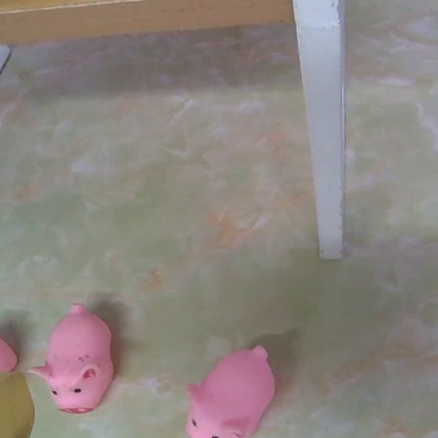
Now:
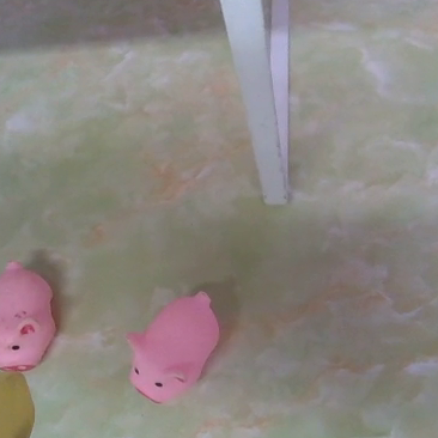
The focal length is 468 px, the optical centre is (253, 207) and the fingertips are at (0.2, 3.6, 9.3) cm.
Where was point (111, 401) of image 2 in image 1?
out of view
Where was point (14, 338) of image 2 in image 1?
[77, 381]
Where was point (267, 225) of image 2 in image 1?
[323, 279]
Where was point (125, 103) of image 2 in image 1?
[184, 150]
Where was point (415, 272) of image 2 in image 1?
out of view
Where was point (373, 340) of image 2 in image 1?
[430, 404]
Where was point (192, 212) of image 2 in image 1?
[248, 262]
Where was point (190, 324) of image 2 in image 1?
[247, 378]
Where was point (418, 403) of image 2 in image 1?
out of view
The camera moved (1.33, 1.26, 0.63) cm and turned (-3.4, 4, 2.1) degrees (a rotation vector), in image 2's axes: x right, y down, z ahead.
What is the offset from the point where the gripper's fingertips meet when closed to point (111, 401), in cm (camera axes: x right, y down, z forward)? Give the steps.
Same point in image 1: out of view, so can't triangulate
Depth ~ 21.3 cm
Right of the camera = (x - centre x) * depth / focal length = (111 - 253) * 21.3 / 468 = -6.5 cm
Down from the camera = (y - centre y) * depth / focal length = (401 - 207) * 21.3 / 468 = 8.8 cm
Offset = (right, down, depth) - fingertips = (-6.5, 8.8, 21.3) - (0.2, 3.6, 9.3) = (-6.7, 5.2, 12.0) cm
Between the fingers? no
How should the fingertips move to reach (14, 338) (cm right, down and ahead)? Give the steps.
Same point in image 1: (77, 381)
Lens distortion: small
With the camera's turn undone = (77, 381) rotated by (3.4, -4, -2.1) degrees = (49, 361)
Disparity in x = 49 - 14 = 35 px
Pixels from centre = 49 - 253 = -204 px
Depth = (focal length * move right - pixels from centre * move ahead) / disparity = (468 * 1.33 - (-204) * 0.63) / 35 = (622.44 - (-128.52)) / 35 = 750.96 / 35 = 21.5 cm
Right of the camera = (x - centre x) * depth / focal length = (14 - 253) * 21.5 / 468 = -11.0 cm
Down from the camera = (y - centre y) * depth / focal length = (338 - 207) * 21.5 / 468 = 6.0 cm
Offset = (right, down, depth) - fingertips = (-11.0, 6.0, 21.5) - (0.2, 3.6, 9.3) = (-11.2, 2.4, 12.2) cm
Between the fingers? no
